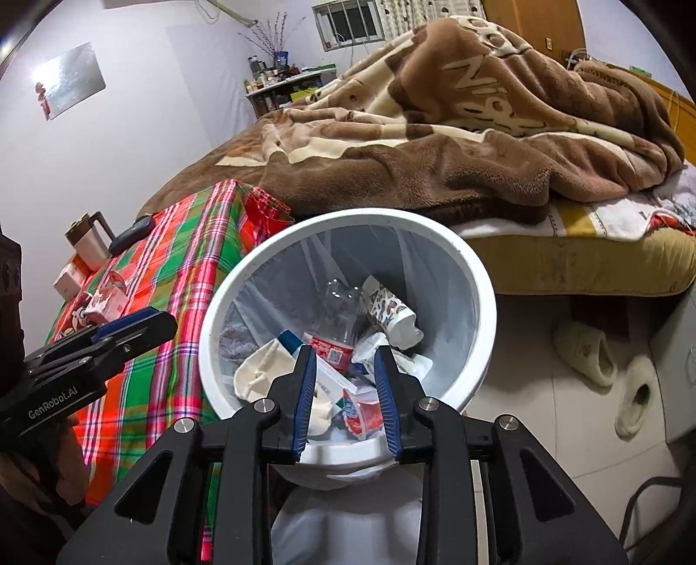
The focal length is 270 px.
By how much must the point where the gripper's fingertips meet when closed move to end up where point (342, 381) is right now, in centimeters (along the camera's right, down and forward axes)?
(0.1, 5.4, 12.3)

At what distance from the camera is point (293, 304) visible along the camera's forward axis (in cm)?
31.2

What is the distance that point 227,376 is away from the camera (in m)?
0.199

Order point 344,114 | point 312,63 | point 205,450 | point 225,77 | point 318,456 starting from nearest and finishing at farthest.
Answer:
point 205,450, point 318,456, point 344,114, point 225,77, point 312,63

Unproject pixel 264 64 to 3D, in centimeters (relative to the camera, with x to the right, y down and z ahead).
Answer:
(-72.0, -213.2, 181.0)

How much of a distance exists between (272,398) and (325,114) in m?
1.027

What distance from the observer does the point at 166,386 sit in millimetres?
191

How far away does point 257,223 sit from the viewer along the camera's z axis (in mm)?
492

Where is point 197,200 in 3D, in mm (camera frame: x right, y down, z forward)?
(-300, -187, 485)

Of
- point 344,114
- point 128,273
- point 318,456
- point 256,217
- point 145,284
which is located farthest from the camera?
point 344,114

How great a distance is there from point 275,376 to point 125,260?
1.431 feet

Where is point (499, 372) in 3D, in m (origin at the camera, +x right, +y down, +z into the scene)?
(0.414, 0.219, 0.587)

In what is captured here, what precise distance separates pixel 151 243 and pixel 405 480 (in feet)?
1.765

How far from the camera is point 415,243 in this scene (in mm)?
256

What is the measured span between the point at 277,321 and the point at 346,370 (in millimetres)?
95

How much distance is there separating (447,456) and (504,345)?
72.2 cm

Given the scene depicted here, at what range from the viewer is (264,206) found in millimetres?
499

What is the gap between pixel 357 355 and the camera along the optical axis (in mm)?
268

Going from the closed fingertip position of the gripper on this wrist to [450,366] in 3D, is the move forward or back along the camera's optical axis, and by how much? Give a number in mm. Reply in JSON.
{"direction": "forward", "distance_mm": 73}

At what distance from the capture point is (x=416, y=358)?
0.262 m

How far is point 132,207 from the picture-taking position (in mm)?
1080

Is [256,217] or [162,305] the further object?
[256,217]

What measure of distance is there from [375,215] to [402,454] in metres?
0.238

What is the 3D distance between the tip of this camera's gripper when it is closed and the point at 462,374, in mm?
71

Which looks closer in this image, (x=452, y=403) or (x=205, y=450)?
(x=205, y=450)

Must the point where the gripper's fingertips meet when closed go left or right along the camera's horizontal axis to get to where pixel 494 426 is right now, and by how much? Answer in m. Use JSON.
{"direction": "right", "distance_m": 0.048}

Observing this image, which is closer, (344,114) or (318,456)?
(318,456)
